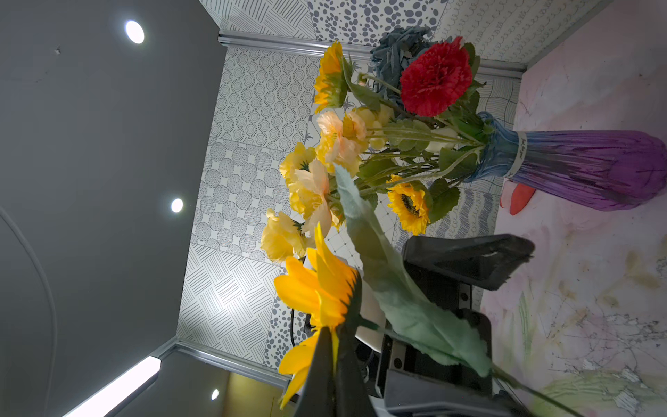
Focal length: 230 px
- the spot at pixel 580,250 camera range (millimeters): 386
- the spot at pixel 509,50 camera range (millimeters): 613
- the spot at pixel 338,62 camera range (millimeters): 313
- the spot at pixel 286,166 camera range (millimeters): 339
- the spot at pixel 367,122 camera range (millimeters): 301
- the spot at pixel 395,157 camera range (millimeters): 342
